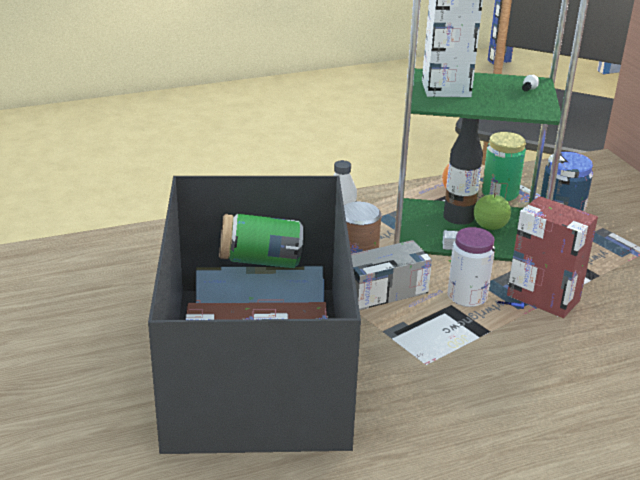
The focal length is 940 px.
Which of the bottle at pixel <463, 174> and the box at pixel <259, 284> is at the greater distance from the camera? That would be the bottle.
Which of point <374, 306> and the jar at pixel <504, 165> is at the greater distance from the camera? That would be the jar at pixel <504, 165>.
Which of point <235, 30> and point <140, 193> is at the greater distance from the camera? That would be point <235, 30>.
